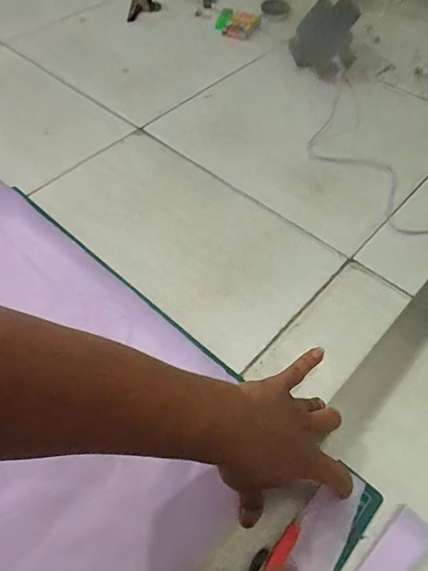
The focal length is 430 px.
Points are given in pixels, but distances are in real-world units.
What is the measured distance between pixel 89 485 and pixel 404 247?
462 millimetres

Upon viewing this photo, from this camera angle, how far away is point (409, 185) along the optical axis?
2.031 feet

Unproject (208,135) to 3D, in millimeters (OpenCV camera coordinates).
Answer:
(-9, -244, 704)

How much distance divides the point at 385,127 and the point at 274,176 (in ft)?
0.688

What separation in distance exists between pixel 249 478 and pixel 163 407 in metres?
0.102

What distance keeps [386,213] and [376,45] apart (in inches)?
17.78

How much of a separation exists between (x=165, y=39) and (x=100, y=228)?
0.496 metres

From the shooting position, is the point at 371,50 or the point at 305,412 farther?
the point at 371,50

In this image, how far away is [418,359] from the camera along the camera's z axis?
0.462 metres

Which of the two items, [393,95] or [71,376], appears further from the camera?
[393,95]

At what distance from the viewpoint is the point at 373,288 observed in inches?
20.35

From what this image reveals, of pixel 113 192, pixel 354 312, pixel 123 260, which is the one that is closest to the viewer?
pixel 354 312

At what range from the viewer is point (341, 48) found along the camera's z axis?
761mm

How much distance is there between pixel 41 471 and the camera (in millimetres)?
382

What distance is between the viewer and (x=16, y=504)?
0.369m

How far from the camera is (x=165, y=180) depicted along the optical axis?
64.7 centimetres

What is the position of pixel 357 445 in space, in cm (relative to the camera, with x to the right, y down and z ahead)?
(13.6, 15.2, 41.1)

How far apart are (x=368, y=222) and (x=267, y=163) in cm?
18.0

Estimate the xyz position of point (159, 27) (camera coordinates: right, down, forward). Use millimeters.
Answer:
(-111, -522, 876)

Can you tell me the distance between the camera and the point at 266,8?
2.905 ft

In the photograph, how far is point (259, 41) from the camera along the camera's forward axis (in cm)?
84.6

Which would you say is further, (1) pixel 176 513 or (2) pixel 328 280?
(2) pixel 328 280

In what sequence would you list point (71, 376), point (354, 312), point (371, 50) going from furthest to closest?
point (371, 50) → point (354, 312) → point (71, 376)
